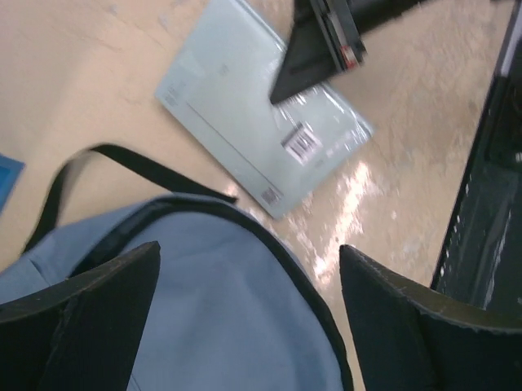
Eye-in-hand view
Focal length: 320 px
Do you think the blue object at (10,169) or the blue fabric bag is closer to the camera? The blue fabric bag.
